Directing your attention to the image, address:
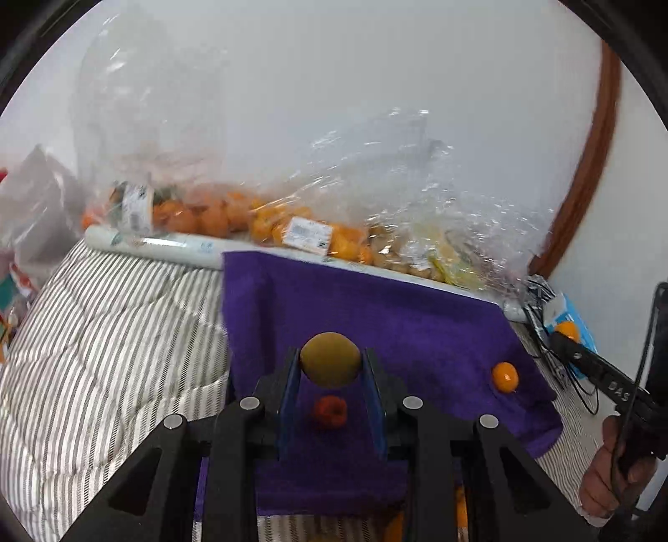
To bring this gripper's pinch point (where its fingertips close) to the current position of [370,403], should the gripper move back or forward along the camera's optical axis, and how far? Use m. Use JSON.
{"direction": "back", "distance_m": 0.043}

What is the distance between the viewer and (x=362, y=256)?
32.1 centimetres

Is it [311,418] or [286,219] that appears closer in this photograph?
[311,418]

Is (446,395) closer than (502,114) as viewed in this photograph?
Yes

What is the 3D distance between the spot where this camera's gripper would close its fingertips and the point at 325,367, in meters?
0.02

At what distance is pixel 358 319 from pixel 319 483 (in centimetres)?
16.0

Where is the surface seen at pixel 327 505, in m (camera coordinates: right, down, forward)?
(-0.001, 0.113, 0.098)

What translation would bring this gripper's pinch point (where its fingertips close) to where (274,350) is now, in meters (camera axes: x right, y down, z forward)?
(-0.044, 0.014, 0.066)

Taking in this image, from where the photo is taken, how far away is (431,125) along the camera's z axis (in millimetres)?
316

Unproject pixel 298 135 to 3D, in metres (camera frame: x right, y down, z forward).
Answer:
(-0.038, -0.187, 0.270)

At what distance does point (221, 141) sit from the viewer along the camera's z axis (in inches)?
10.02

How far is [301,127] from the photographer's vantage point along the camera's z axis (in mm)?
266

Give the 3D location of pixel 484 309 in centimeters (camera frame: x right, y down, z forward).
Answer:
(20.9, 2.7, 30.1)

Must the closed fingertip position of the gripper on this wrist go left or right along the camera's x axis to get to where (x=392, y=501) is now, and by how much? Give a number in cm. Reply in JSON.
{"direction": "right", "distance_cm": 3.6}

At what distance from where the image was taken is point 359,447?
0.508 feet

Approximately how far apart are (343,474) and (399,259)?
10.14 inches

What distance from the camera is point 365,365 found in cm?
10.4

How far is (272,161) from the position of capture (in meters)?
0.29

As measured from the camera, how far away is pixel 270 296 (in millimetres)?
222

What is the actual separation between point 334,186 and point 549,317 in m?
0.42

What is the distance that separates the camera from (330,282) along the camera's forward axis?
0.824 ft

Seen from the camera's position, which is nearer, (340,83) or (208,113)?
(208,113)

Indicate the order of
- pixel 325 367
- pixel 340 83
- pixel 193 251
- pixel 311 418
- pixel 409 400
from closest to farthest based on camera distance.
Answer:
pixel 409 400 < pixel 325 367 < pixel 311 418 < pixel 193 251 < pixel 340 83

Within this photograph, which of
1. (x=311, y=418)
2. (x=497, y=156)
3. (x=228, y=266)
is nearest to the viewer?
(x=311, y=418)

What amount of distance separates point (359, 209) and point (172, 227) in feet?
0.77

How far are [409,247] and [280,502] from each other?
12.30 inches

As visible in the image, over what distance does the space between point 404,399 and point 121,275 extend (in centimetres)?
27.8
